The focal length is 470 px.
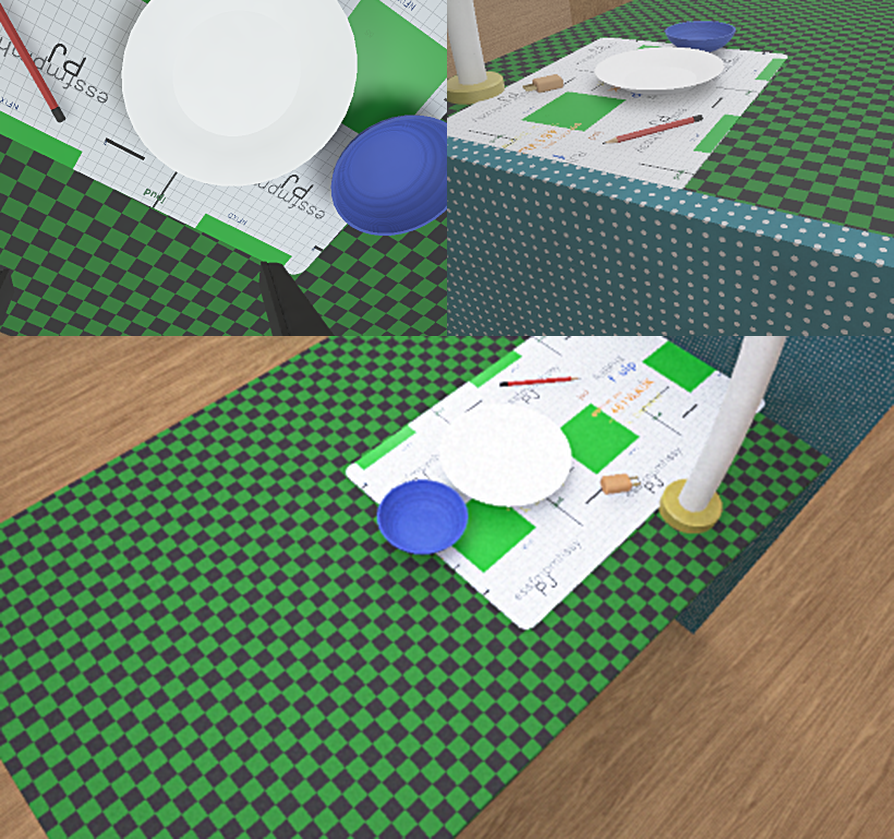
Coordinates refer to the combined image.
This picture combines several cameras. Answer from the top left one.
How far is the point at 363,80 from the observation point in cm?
44.7

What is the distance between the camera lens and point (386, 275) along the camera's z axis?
565mm

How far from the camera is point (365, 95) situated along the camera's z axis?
45.5 centimetres

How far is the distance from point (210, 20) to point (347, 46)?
11.8 cm

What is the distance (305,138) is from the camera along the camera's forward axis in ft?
1.475

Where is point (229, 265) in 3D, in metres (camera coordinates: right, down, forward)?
(0.006, 0.112, 0.537)

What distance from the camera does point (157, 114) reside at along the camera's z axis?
1.405 feet

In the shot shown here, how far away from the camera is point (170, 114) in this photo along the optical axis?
435 millimetres

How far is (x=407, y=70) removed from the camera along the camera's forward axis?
1.467 ft

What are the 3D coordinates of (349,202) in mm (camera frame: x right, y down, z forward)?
(128, 35, 489)

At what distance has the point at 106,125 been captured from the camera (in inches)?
17.39

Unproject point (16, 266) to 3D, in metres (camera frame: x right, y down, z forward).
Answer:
(-0.232, 0.111, 0.510)

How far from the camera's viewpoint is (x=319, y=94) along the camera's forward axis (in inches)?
17.18
